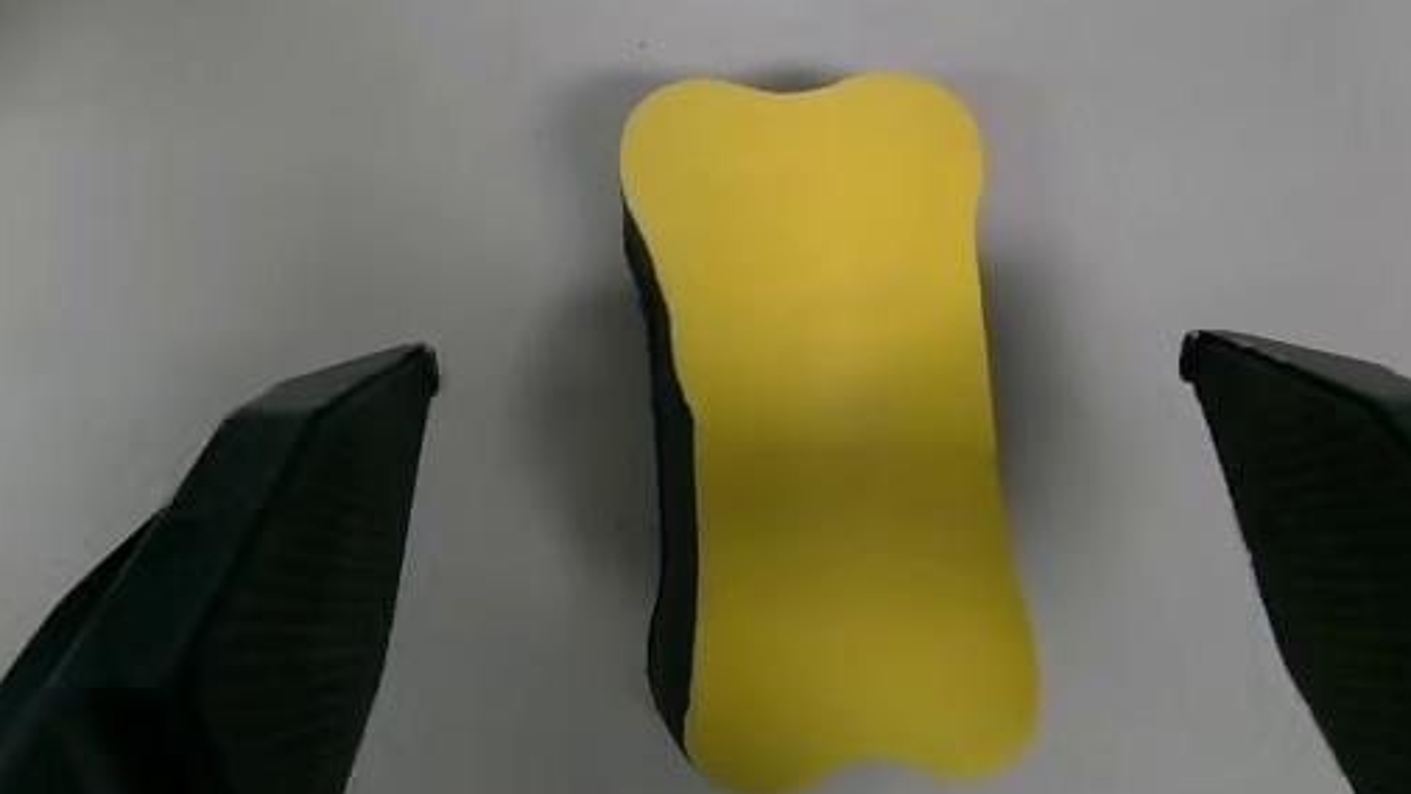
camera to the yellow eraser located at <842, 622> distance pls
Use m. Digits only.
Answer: 0.103
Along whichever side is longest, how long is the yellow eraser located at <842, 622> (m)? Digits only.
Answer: 0.066
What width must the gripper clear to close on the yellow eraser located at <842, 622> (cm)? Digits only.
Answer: 3.3
